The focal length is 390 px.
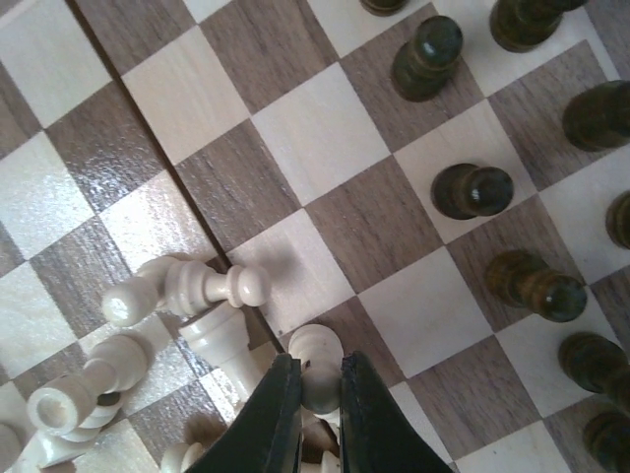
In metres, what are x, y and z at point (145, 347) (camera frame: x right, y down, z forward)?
(-0.055, 0.036, 0.124)

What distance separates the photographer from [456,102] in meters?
0.11

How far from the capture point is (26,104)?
0.12m

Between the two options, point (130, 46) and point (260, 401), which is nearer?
point (260, 401)

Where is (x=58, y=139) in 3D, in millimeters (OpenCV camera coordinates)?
(-80, -30, 118)

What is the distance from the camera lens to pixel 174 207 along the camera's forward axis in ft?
0.39

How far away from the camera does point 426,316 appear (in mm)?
115

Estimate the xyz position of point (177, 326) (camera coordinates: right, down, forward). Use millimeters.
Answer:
(-44, 29, 122)

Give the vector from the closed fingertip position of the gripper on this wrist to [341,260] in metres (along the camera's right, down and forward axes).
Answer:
(0.007, -0.026, 0.020)

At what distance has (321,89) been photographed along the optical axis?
0.11 metres

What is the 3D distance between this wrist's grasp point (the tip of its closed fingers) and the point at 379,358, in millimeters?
29

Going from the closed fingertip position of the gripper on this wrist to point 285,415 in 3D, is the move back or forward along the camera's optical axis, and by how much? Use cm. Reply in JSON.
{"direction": "back", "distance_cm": 3.0}

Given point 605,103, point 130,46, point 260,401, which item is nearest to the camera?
point 260,401

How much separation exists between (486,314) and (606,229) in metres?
0.04

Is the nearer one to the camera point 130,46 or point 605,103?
point 605,103

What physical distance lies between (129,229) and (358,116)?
7.8 cm

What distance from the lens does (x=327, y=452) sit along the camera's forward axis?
11.6 centimetres

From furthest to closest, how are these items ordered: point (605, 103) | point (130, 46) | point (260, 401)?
point (130, 46) → point (605, 103) → point (260, 401)

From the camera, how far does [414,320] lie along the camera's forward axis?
11.5cm

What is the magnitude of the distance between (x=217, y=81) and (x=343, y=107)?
0.04m

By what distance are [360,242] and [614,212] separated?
0.229 feet

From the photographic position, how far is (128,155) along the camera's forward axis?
0.12 meters

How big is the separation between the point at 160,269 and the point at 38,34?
80 mm

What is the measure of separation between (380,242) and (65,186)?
0.10m

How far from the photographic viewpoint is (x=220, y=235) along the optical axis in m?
0.12

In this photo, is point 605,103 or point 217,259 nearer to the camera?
point 605,103

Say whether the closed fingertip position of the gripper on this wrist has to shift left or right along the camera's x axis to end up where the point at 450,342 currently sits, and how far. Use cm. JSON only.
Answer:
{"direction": "right", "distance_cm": 3.9}
